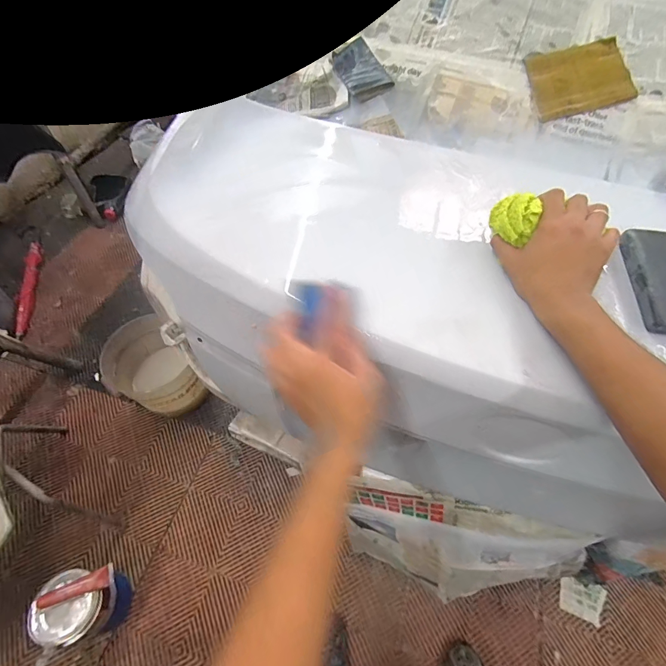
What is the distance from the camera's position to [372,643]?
1.058 m

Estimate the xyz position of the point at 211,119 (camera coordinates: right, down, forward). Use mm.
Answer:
(-197, -347, 599)

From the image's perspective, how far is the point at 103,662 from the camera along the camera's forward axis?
3.341ft

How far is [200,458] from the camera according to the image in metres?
1.336

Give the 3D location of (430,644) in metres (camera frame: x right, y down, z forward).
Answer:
(0.288, 0.920, 1.055)

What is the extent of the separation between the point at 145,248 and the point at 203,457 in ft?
3.331

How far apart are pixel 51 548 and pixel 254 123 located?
138.0 cm

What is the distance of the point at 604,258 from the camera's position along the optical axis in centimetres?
38.3

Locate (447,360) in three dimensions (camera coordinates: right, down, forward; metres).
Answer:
(0.122, 0.030, 0.384)

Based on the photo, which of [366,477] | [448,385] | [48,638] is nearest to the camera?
[448,385]

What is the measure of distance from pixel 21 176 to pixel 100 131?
0.471 meters

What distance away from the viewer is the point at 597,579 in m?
0.787

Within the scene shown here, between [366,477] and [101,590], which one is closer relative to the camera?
[366,477]

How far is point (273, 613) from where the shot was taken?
265mm

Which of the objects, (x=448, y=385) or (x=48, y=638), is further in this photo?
(x=48, y=638)

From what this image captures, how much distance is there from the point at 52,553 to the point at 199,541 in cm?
44.3

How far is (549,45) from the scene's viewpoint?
1.820ft

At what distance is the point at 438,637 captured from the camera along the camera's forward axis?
1.062 metres

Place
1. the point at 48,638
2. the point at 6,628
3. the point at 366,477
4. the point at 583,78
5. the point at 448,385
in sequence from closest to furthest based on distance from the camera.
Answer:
1. the point at 448,385
2. the point at 583,78
3. the point at 366,477
4. the point at 48,638
5. the point at 6,628

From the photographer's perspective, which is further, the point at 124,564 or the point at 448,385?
the point at 124,564

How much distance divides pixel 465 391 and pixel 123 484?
1.313 m

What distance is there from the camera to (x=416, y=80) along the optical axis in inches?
22.66

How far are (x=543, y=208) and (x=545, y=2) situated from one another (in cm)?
42.7
